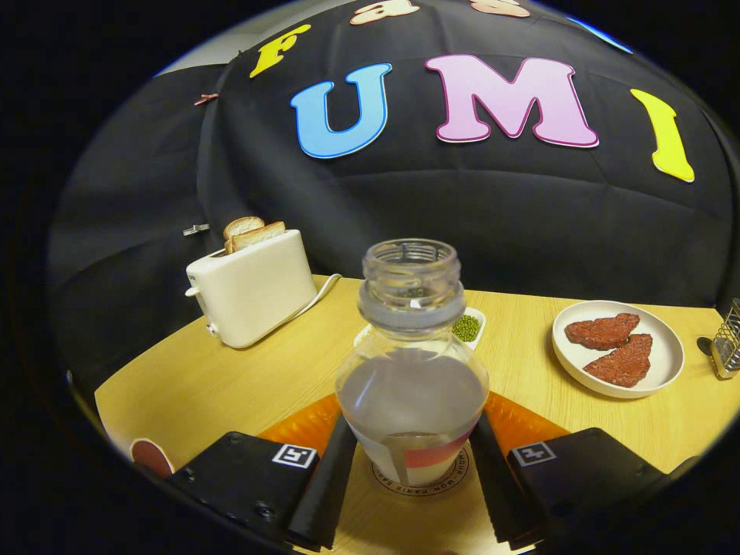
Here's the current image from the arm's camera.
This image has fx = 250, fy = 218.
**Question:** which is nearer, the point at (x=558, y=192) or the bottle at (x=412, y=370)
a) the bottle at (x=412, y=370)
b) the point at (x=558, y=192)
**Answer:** a)

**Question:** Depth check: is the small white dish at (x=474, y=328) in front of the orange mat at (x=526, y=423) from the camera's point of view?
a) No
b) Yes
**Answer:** a)

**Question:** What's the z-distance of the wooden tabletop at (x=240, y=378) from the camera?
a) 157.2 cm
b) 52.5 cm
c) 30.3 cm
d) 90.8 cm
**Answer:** c)

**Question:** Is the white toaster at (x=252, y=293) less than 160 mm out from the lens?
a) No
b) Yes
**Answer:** a)

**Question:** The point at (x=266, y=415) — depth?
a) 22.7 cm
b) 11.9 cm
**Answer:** a)

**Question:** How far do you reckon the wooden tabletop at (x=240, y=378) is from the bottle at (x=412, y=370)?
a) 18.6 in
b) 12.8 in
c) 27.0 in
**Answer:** b)

